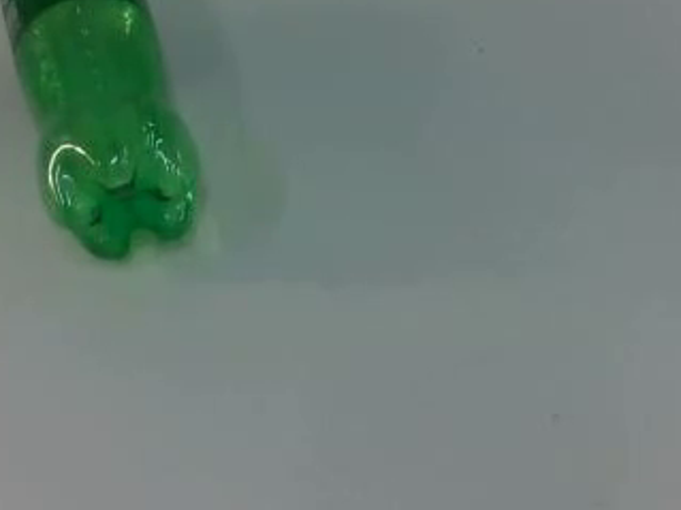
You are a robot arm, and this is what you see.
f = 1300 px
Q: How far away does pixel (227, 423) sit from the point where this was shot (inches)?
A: The depth is 18.3 inches.
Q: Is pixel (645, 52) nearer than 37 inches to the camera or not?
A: Yep
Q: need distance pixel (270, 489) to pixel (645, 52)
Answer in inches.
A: 10.8 inches or so.
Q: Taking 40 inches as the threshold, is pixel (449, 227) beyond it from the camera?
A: Nope
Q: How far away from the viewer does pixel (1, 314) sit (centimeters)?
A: The camera is 49.9 centimeters from pixel (1, 314).
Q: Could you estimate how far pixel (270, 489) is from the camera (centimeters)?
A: The camera is 44.6 centimeters from pixel (270, 489).
